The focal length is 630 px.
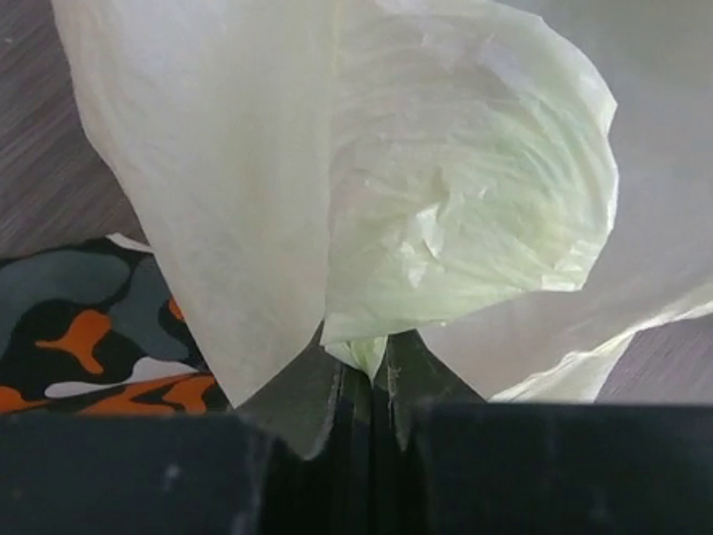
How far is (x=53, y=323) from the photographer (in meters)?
0.266

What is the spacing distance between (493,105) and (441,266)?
3.3 centimetres

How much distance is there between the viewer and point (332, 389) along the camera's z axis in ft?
0.296

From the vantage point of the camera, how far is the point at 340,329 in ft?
0.370

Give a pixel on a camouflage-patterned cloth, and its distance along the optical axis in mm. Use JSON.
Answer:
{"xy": [28, 326], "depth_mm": 262}

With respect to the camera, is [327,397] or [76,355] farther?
[76,355]

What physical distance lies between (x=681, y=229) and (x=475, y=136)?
259mm

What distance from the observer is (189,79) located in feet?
0.792

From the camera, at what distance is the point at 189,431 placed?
0.035 m

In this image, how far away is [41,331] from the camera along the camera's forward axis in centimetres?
26.4

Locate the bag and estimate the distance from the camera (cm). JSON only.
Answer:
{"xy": [462, 165], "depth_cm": 11.9}

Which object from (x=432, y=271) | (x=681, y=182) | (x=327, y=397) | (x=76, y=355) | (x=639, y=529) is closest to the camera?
(x=639, y=529)

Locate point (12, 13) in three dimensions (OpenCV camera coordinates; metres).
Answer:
(-0.149, -0.110, 0.272)

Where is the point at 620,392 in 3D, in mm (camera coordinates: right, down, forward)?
(147, 69, 349)

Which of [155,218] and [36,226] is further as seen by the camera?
[36,226]

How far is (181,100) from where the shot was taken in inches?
9.49

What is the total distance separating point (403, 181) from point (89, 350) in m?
0.199

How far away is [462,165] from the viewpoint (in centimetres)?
11.9
